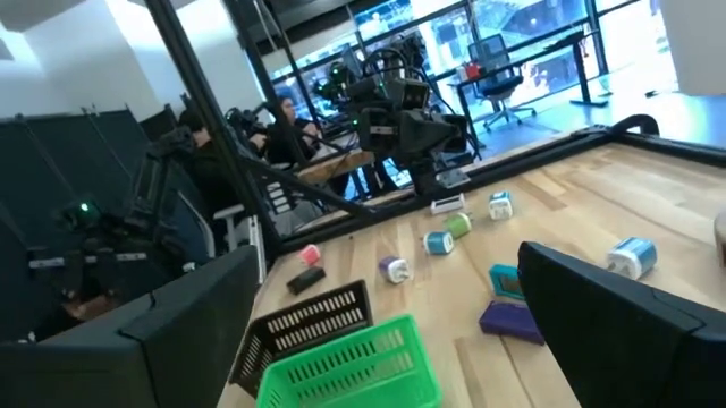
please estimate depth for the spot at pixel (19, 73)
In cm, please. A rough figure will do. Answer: 301 centimetres
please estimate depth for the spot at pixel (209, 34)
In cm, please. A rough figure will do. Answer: 337 centimetres
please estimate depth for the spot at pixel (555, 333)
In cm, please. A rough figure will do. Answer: 9 centimetres
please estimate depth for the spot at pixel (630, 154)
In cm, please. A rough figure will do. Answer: 63 centimetres
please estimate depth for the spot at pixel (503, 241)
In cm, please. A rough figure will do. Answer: 52 centimetres
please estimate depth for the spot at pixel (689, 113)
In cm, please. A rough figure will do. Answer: 291 centimetres
